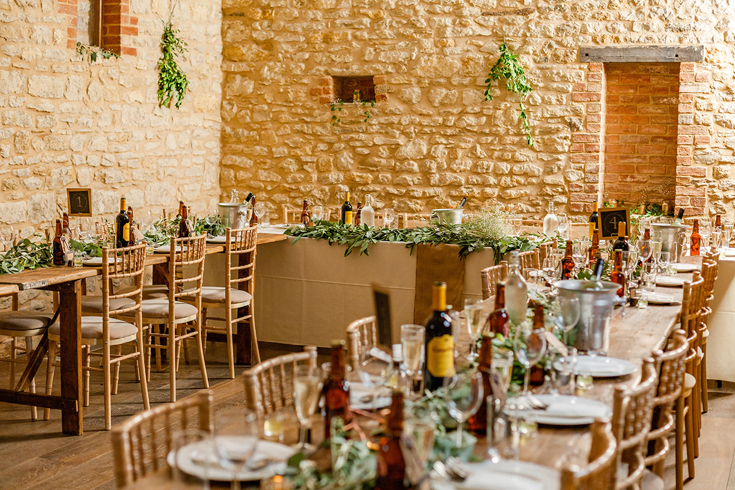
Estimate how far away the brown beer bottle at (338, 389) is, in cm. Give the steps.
Endpoints: (339, 340), (345, 423)
Actual size ≈ 20.1 cm
Apparent size = √((345 − 339)² + (423 − 340)²) = 83 px
Focal length ≈ 770 px
Depth = focal length × actual size / apparent size = 770 × 20.1 / 83 = 186.5 cm
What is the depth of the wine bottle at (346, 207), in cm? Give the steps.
Endpoints: (344, 192), (344, 223)
Actual size ≈ 23.7 cm
Apparent size = 223 − 192 = 31 px
Depth = focal length × actual size / apparent size = 770 × 23.7 / 31 = 588.7 cm
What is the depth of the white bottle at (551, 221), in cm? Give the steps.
Endpoints: (551, 201), (549, 237)
Actual size ≈ 24.6 cm
Apparent size = √((551 − 549)² + (237 − 201)²) = 36 px
Depth = focal length × actual size / apparent size = 770 × 24.6 / 36 = 526.2 cm
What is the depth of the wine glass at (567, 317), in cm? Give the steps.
Endpoints: (566, 296), (564, 344)
Actual size ≈ 15.1 cm
Apparent size = √((566 − 564)² + (344 − 296)²) = 48 px
Depth = focal length × actual size / apparent size = 770 × 15.1 / 48 = 242.2 cm
